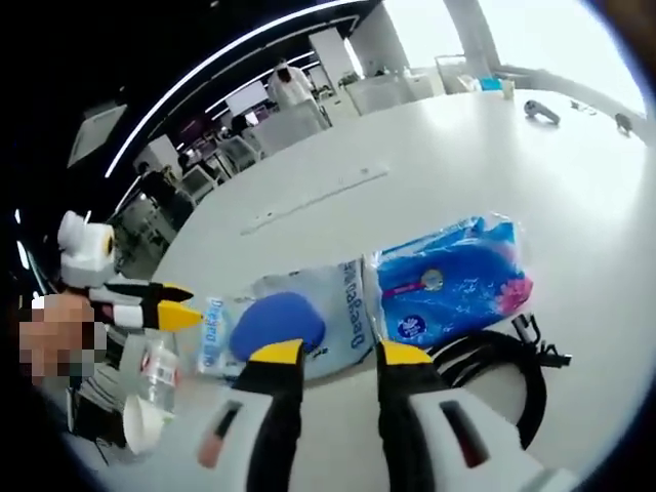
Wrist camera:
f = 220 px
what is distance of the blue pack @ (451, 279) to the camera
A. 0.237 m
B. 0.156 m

B.

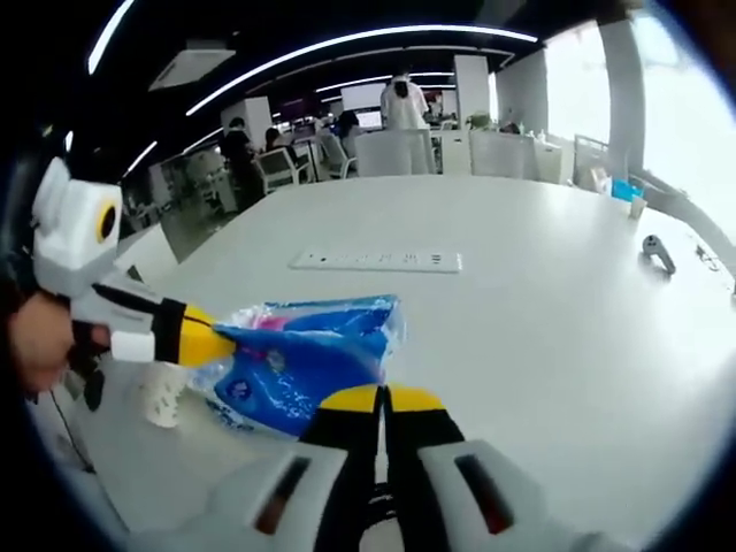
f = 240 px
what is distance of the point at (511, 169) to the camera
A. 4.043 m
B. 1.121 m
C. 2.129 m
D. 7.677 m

B.

